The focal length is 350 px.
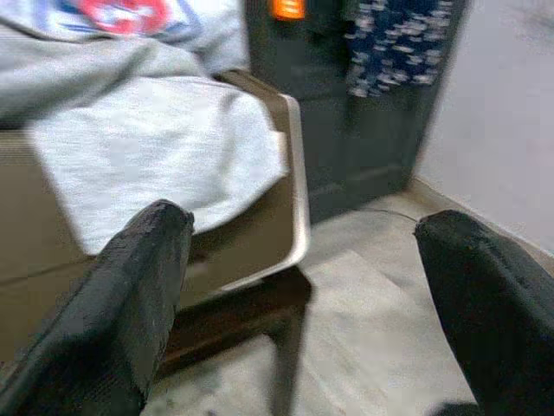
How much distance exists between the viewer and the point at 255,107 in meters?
0.331

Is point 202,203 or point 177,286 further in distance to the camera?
point 202,203

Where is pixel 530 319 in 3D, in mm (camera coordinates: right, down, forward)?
(43, 19, 60)

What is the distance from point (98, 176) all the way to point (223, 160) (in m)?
0.098

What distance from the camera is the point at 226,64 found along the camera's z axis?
1.419 feet

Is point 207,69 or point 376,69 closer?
point 207,69

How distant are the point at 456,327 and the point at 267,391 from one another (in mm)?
839

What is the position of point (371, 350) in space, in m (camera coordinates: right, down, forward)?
(0.239, 0.369, 0.898)

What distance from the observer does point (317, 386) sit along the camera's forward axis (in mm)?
824

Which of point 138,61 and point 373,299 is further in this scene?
point 373,299

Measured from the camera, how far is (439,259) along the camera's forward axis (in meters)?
0.088

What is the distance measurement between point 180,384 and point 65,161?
708mm

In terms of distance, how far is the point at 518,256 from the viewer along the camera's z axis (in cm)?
7.0

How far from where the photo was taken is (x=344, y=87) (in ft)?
3.252

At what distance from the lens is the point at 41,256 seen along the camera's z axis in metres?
0.280

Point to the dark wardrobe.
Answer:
[382, 100]

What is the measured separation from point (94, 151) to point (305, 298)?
35.4 centimetres

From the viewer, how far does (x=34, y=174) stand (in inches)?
10.29
